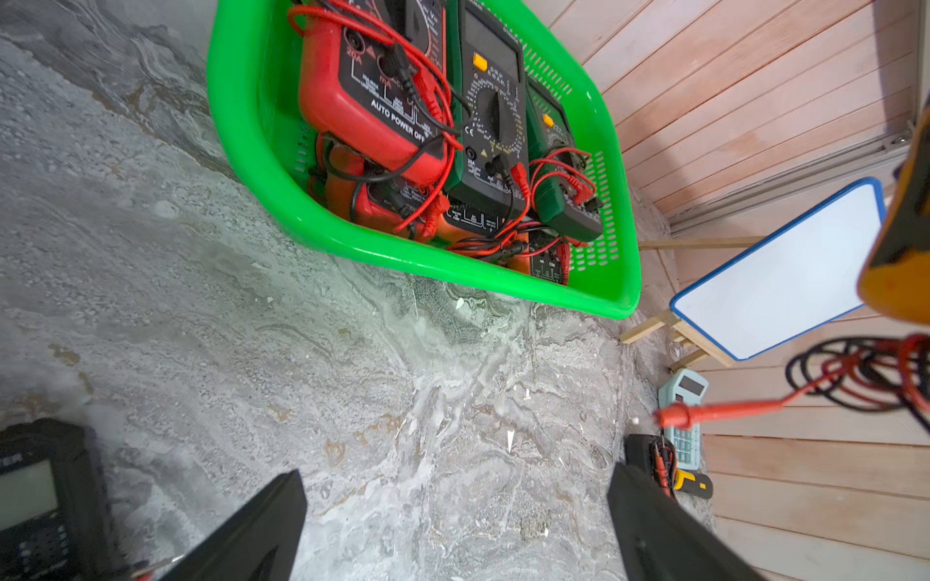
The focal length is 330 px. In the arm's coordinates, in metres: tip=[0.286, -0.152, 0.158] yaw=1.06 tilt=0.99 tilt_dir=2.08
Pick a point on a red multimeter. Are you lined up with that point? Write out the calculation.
Red multimeter: pixel (356, 103)
Where the gripper would land, going straight down: (310, 445)
Gap right in the image: about -0.030 m (measured parallel to the ground, though from here the point appears right of the landing spot)
Gap up in the image: about 0.145 m
Image right, in the arm's axes = (cos(yaw), sin(yaw)) = (cos(1.06), sin(1.06)) = (0.489, 0.872)
Image up, in the arm's axes = (-sin(yaw), cos(yaw)) = (-0.872, 0.489)
Move = gap right * image right + gap up * image up = -0.030 * (0.489, 0.872) + 0.145 * (-0.872, 0.489) = (-0.141, 0.045) m
Target = tip + move = (0.286, -0.152) + (-0.141, 0.045) = (0.145, -0.107) m
Distance to move = sqrt((-0.141)^2 + 0.045^2) = 0.148 m
Lined up (within 0.02 m)? 0.148 >= 0.02, so no
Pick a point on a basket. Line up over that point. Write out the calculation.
Basket: pixel (253, 65)
Where the gripper would land, going straight down: (310, 445)
Gap right in the image: about -0.070 m
Gap up in the image: about 0.149 m
Image right, in the arm's axes = (cos(yaw), sin(yaw)) = (cos(1.06), sin(1.06)) = (0.489, 0.872)
Image up, in the arm's axes = (-sin(yaw), cos(yaw)) = (-0.872, 0.489)
Move = gap right * image right + gap up * image up = -0.070 * (0.489, 0.872) + 0.149 * (-0.872, 0.489) = (-0.164, 0.012) m
Target = tip + move = (0.286, -0.152) + (-0.164, 0.012) = (0.122, -0.140) m
Distance to move = sqrt((-0.164)^2 + 0.012^2) = 0.164 m
Lined up before the move (within 0.02 m)? 0.164 >= 0.02, so no
